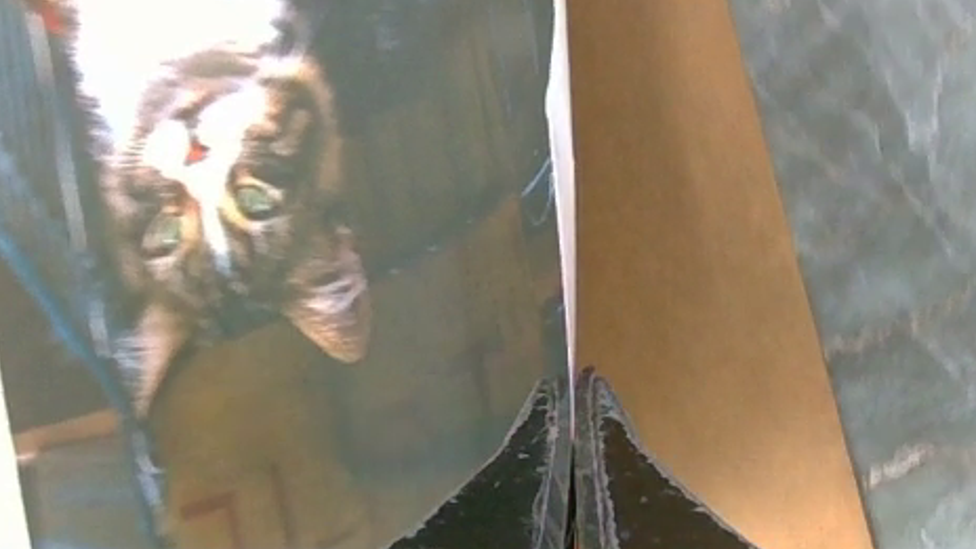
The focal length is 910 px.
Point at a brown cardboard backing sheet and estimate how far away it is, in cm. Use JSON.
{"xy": [697, 333], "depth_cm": 20.5}
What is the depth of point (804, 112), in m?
0.20
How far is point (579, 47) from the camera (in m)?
0.22
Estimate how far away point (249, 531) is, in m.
0.25
